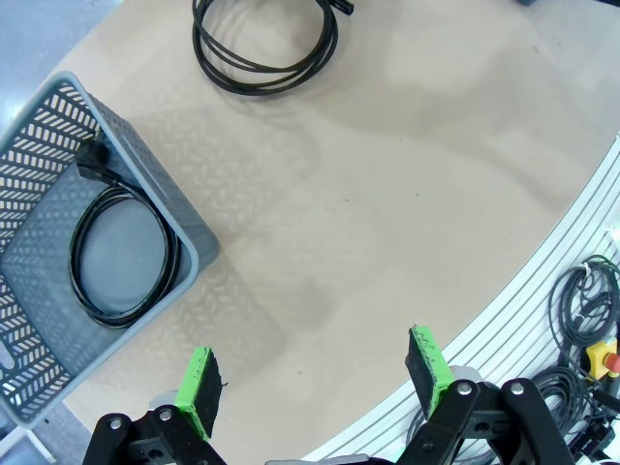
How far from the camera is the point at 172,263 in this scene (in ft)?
1.16

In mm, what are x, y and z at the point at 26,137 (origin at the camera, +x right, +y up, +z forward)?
(-269, 95, 245)

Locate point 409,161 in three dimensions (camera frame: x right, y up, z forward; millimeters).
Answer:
(110, 83, 369)

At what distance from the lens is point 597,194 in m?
0.54

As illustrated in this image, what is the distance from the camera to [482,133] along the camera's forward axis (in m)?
0.37

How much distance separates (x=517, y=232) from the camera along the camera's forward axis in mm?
380

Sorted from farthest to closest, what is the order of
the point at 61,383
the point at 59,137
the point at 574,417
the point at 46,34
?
the point at 46,34
the point at 574,417
the point at 61,383
the point at 59,137

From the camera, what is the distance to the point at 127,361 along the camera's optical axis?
370mm

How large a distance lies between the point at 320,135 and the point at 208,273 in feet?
0.63

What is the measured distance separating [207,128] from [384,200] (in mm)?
206

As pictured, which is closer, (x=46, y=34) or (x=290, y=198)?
(x=290, y=198)

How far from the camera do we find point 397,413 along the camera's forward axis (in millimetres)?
541

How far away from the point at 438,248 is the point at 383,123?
152mm

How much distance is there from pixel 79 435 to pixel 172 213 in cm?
179.9

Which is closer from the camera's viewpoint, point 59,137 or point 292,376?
point 59,137

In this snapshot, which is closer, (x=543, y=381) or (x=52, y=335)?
(x=52, y=335)

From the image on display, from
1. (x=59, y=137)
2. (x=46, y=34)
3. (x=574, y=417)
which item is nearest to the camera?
(x=59, y=137)

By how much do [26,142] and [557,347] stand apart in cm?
88.6

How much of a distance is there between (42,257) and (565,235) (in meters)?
0.84

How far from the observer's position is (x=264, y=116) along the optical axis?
35.9cm

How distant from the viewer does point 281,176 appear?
36.4 centimetres

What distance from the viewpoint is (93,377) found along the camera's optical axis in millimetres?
369

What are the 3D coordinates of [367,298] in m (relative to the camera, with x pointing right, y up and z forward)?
(0.064, -0.068, 0.376)
